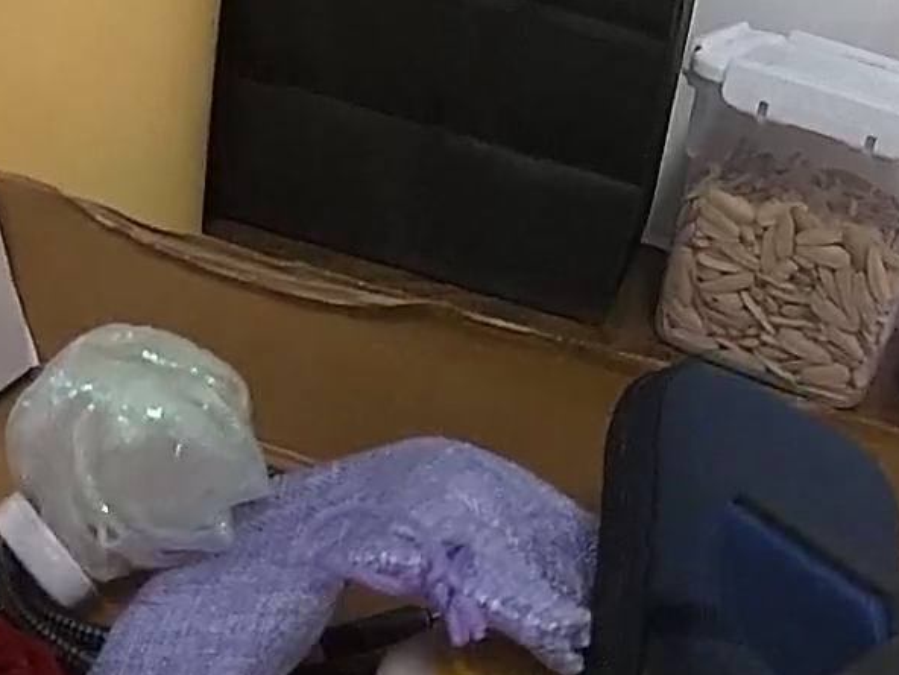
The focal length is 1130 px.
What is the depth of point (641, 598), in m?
0.180
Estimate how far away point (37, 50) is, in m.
0.381
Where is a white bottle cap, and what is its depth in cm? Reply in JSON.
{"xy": [31, 540], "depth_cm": 25.1}
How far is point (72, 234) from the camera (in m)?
0.344
